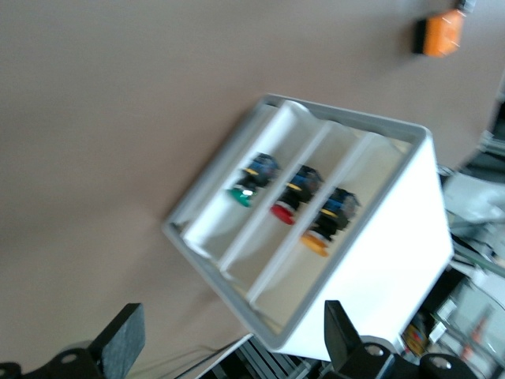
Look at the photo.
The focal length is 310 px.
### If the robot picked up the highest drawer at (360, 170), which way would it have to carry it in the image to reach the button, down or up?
down

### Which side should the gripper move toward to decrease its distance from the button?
right

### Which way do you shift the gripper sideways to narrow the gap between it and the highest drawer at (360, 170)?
right

